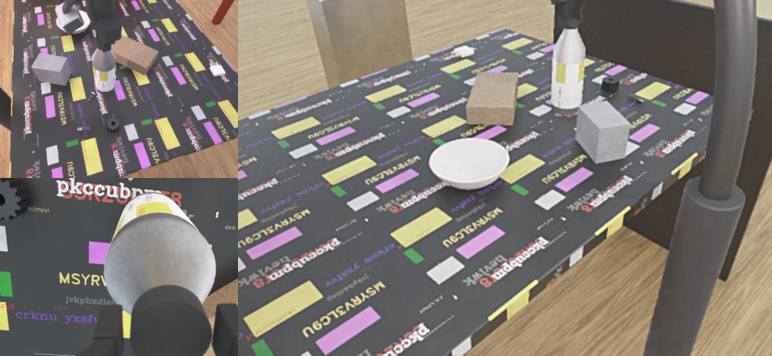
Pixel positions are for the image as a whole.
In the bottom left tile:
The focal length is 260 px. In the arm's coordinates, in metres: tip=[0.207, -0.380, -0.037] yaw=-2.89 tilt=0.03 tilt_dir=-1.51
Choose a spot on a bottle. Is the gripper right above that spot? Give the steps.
Bottle: at (156, 261)
Going straight down, the gripper lands at: (167, 319)
Gap right in the image ≈ -0.004 m
Gap up in the image ≈ 0.019 m
Image right, in the arm's axes = (cos(yaw), sin(yaw)) = (cos(-2.89), sin(-2.89)) = (-0.969, -0.249)
Image up, in the arm's axes = (-sin(yaw), cos(yaw)) = (0.249, -0.969)
Move = gap right · image right + gap up · image up = -0.004 · (-0.969, -0.249) + 0.019 · (0.249, -0.969) = (0.009, -0.017) m
Target = tip + move = (0.207, -0.380) + (0.009, -0.017) = (0.216, -0.397) m
Length of the move = √(0.009² + (-0.017)²) = 0.019 m
Lined up (within 0.02 m)? 0.019 < 0.02, so yes
